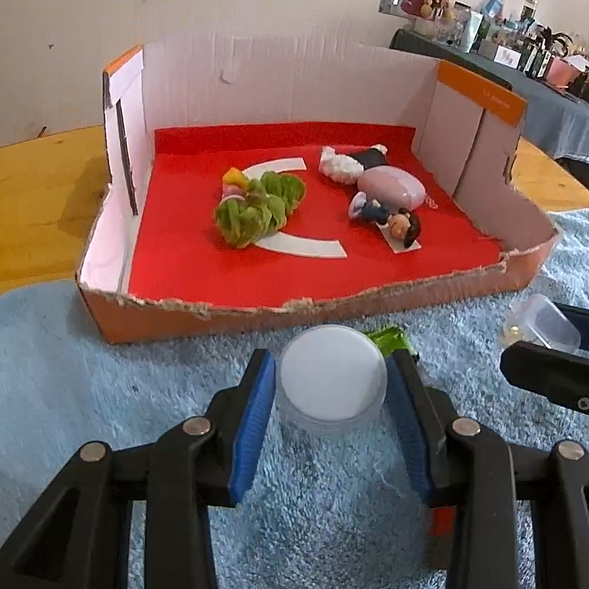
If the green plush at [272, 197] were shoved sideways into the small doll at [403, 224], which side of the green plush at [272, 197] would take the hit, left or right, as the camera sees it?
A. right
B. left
A
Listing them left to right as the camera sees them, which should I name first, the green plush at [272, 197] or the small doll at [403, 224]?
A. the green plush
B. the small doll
A
